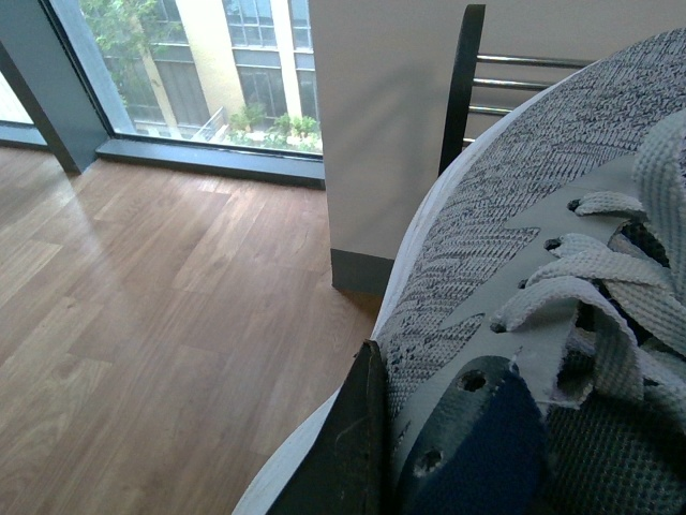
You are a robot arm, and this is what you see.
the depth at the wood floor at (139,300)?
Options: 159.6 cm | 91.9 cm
91.9 cm
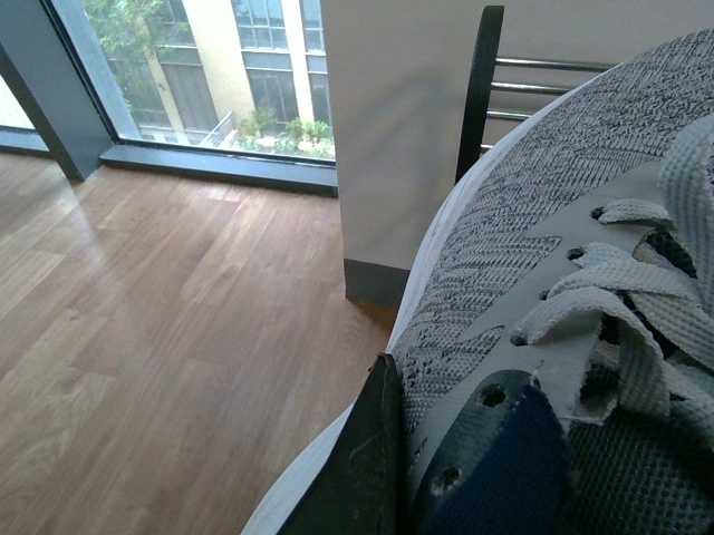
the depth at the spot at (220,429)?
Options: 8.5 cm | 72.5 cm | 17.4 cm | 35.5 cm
72.5 cm
